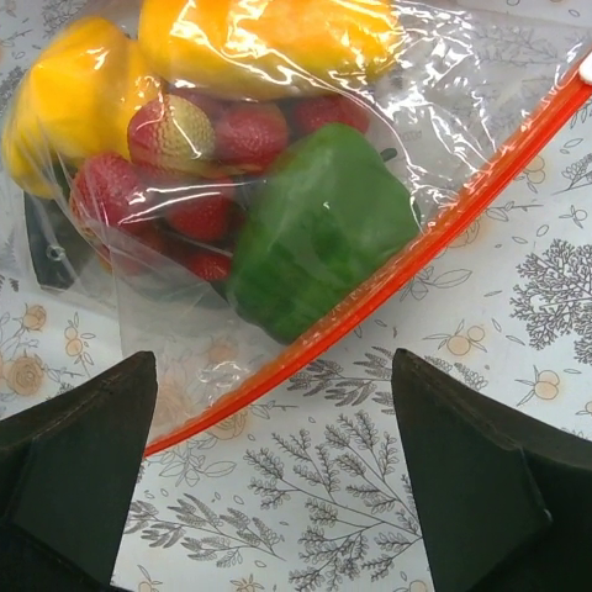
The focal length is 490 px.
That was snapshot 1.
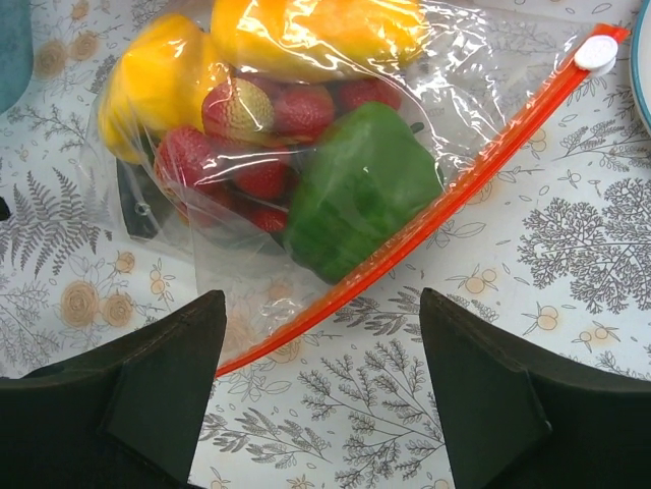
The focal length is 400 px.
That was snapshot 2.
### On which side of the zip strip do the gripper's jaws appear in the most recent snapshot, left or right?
left

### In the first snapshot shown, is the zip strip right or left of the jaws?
right

